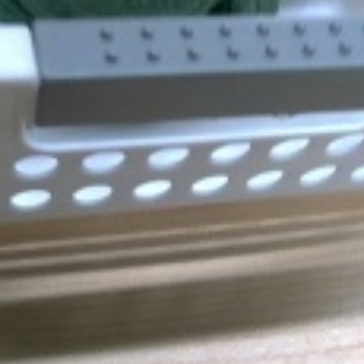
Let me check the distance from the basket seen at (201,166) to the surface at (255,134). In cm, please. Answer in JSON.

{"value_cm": 1.5}

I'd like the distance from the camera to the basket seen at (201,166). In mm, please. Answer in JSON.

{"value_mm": 155}

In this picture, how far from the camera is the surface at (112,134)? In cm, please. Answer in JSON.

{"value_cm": 13.7}

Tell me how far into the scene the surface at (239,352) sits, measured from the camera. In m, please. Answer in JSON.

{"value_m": 0.165}

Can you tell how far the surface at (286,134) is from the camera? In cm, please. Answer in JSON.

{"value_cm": 15.0}

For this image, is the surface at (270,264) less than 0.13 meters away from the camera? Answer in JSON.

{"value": false}

